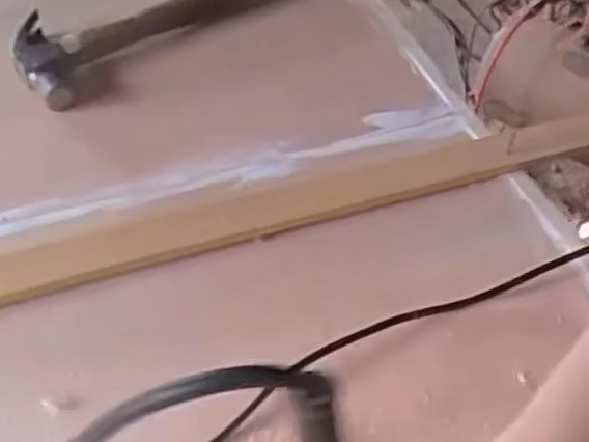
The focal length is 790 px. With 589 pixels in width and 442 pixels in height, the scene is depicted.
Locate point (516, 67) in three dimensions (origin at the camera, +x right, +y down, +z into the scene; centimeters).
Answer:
(42.8, -29.4, 153.2)

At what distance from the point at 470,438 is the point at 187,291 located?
0.223 metres

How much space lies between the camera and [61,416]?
510mm

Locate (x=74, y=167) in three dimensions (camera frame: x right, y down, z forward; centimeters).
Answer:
(-18.0, -4.4, 64.1)

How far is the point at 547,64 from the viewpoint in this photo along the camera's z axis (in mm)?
1566

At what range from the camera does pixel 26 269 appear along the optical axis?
58.2 centimetres

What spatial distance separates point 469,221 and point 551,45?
1002 mm

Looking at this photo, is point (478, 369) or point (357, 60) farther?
point (357, 60)

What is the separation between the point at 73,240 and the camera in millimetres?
599

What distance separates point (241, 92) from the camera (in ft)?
2.477

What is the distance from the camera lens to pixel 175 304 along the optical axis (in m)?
0.571

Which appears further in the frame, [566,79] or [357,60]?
[566,79]

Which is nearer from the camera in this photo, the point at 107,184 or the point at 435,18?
the point at 107,184

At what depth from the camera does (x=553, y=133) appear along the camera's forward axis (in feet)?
2.252

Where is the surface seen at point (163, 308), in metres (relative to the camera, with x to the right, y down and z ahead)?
(-0.095, 0.064, 0.567)

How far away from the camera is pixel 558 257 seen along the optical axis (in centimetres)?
59.0

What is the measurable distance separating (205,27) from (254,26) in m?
0.051

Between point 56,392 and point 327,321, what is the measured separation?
0.640ft

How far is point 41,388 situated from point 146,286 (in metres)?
0.104

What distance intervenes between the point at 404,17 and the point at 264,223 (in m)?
1.583

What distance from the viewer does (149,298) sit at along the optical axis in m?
0.569

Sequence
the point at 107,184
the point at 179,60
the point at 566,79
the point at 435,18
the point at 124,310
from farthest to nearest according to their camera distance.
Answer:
the point at 435,18 → the point at 566,79 → the point at 179,60 → the point at 107,184 → the point at 124,310

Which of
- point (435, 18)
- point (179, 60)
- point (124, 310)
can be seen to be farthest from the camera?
point (435, 18)
